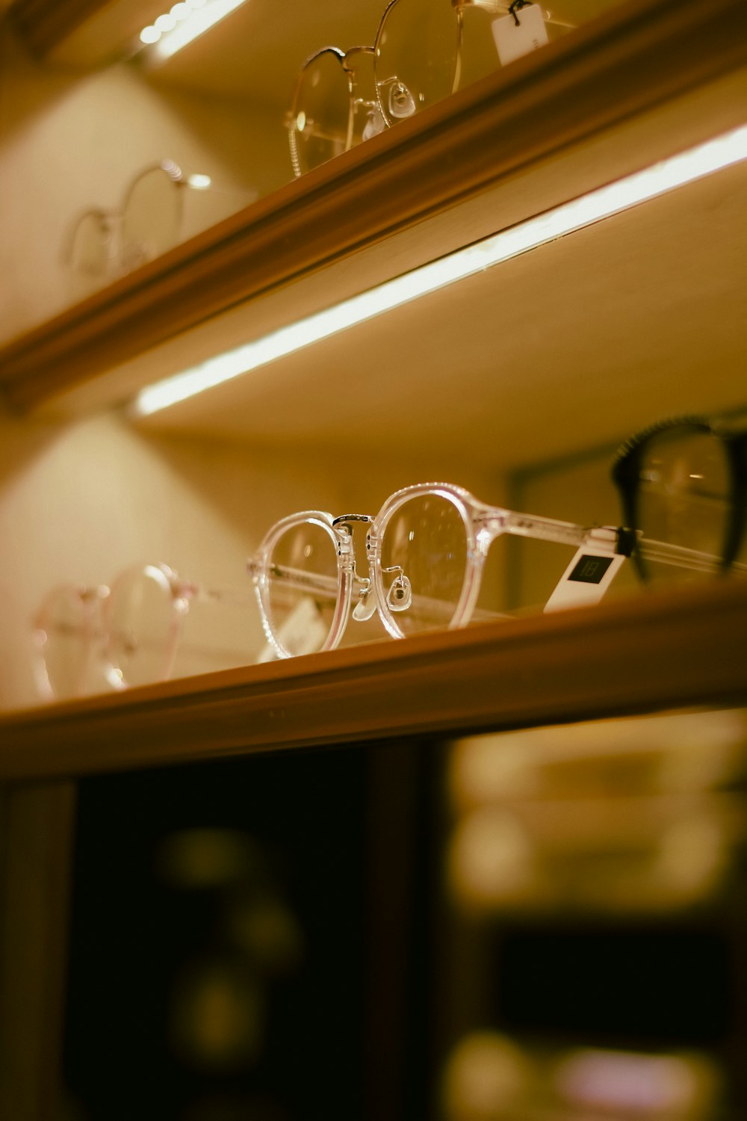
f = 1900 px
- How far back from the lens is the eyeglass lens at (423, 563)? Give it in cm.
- 60.4 cm.
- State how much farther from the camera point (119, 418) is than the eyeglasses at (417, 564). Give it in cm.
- Just about 19.8 cm.
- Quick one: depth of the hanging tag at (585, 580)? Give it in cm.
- Estimated at 58.3 cm.
